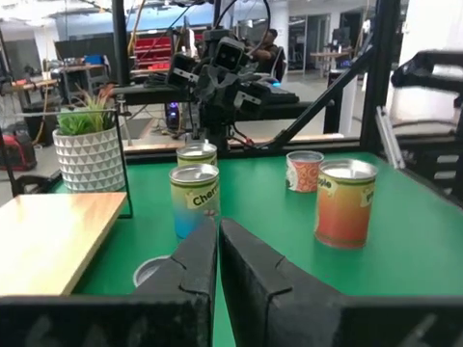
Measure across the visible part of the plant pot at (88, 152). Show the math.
True size ≈ 11.9 cm
Edge pixels: (59, 162), (121, 159)
Size in the image = sqrt((121 - 59)^2 + (162 - 159)^2) = 62 px
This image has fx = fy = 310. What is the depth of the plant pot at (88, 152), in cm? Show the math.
Distance from the camera = focal length * true size / size in the image = 310 * 11.9 / 62 = 59.5 cm
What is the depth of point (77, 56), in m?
4.57
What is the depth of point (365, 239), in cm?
41.2
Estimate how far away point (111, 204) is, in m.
0.48
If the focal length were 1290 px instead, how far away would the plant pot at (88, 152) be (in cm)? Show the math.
Distance from the camera = focal length * true size / size in the image = 1290 * 11.9 / 62 = 247.6 cm
